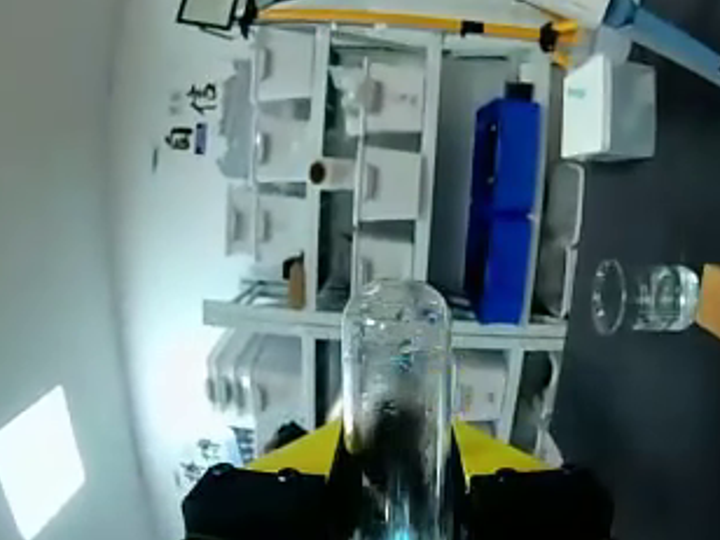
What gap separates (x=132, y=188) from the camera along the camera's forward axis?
2.46 metres

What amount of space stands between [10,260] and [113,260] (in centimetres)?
80.9

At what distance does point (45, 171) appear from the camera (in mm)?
1947

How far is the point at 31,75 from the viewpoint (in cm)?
170.3

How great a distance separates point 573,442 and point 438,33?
1562 millimetres

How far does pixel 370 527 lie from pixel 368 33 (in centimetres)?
216.3

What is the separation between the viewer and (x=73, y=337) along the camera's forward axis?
2.27 meters

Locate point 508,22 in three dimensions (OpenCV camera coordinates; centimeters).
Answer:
(67.3, -114.7, 200.4)

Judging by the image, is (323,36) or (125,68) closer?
(323,36)

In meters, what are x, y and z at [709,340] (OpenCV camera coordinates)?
(0.284, 0.062, 0.328)

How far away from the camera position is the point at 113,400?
2.67 metres

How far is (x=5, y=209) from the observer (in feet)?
5.59

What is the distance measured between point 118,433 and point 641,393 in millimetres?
3031

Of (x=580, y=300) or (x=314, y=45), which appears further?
(x=314, y=45)

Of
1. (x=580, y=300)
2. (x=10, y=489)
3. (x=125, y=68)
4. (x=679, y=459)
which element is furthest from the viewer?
(x=125, y=68)

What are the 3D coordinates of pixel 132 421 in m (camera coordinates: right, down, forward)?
(-1.460, 0.970, 2.804)

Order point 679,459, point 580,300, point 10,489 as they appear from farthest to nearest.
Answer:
point 10,489, point 580,300, point 679,459

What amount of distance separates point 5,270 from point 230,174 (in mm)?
1201

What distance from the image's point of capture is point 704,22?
313 mm

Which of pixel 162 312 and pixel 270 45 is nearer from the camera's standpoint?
pixel 270 45

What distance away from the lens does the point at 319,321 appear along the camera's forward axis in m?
1.93

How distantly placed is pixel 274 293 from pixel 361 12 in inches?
53.07

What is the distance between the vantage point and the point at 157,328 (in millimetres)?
2627
